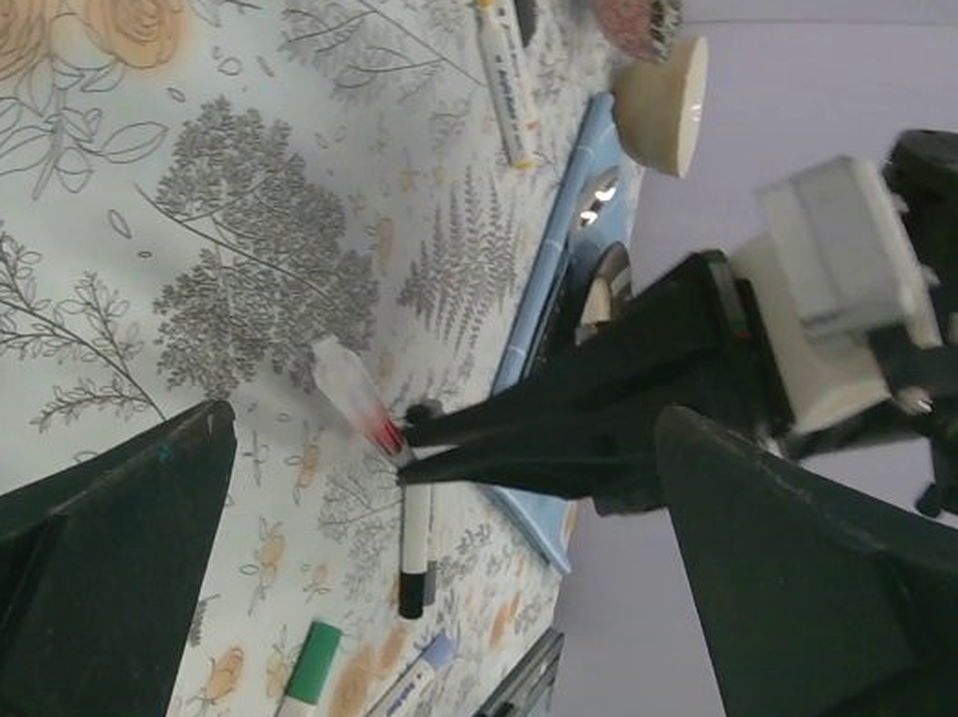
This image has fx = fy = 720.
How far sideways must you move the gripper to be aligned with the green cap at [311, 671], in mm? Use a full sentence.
Measured sideways from the fingers, the position of the green cap at [311, 671] is 55 millimeters left.

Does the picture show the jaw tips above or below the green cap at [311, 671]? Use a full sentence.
In the picture, the jaw tips are above the green cap at [311, 671].

